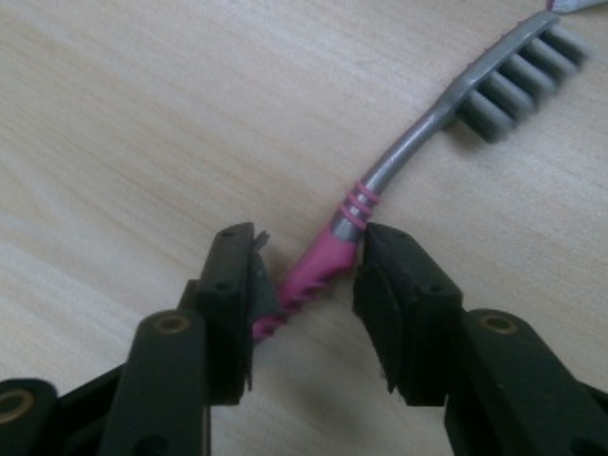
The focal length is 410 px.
I'd like the distance from the camera to the pink-and-grey plastic toothbrush at column 399, row 158. Give it in centimetres. -> 11.0 cm
Tell me the distance between the camera and pixel column 198, row 227. Give it in centimetres. -> 11.6 cm
Ranking pixel column 420, row 339 and pixel column 173, row 246 by distance from the camera, which comes out farther? -> Pixel column 173, row 246
Could you tell me how far apart pixel column 173, row 246 and the pink-and-grey plastic toothbrush at column 399, row 158 really are (centimetres)? -> 6.7 cm
